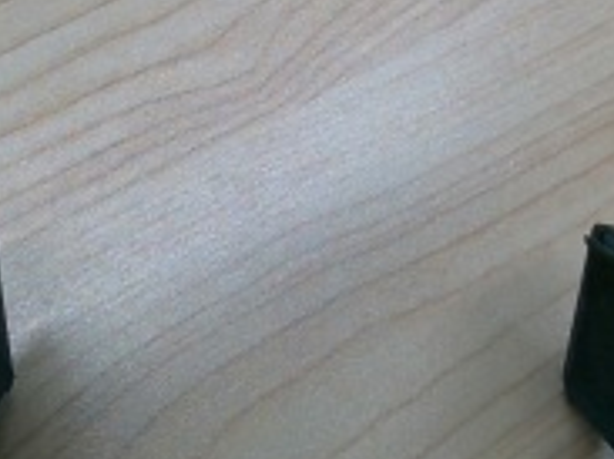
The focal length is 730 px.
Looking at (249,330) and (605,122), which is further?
(605,122)

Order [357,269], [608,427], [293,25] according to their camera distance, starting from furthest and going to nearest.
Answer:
1. [293,25]
2. [357,269]
3. [608,427]

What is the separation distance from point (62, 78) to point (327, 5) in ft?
0.159

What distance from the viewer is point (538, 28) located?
0.136 meters

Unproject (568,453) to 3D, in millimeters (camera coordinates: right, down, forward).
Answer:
(35, 30, 99)

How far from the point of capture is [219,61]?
0.126 m

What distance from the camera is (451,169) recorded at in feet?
0.391

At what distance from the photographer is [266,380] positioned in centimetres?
9.9

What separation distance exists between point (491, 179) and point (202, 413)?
5.9 centimetres

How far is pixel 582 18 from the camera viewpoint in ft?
0.452

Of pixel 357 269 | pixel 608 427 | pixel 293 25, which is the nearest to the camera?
pixel 608 427

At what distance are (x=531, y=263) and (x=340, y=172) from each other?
0.105 ft

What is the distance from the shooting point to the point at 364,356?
0.102 metres

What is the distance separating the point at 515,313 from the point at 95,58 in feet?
0.261

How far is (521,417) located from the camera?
100 mm

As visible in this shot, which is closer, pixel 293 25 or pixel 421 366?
pixel 421 366

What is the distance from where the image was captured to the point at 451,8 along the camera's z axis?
136 millimetres

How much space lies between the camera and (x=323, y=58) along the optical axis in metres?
0.128

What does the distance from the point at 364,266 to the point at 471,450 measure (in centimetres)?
3.0

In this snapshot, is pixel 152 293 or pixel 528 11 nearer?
pixel 152 293

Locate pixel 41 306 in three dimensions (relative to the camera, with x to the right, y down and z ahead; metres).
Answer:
(-0.038, 0.011, 0.101)

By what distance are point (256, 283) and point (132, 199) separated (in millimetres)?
24

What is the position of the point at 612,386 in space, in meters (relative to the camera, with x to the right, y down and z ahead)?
(0.034, 0.018, 0.083)
